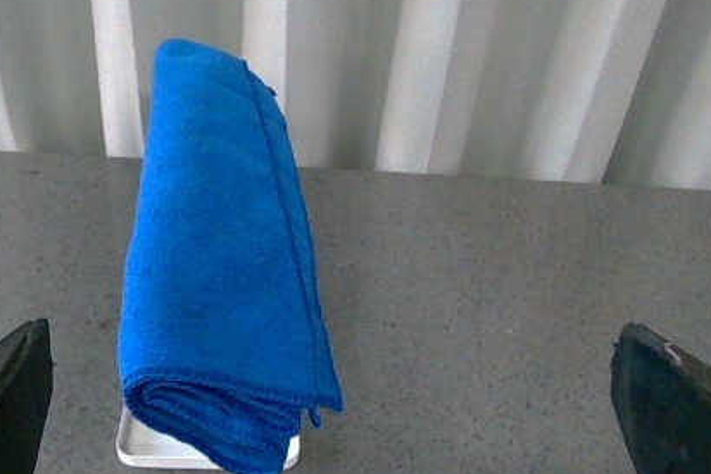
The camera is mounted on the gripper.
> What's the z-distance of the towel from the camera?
33.6 cm
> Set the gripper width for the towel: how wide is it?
9.7 cm
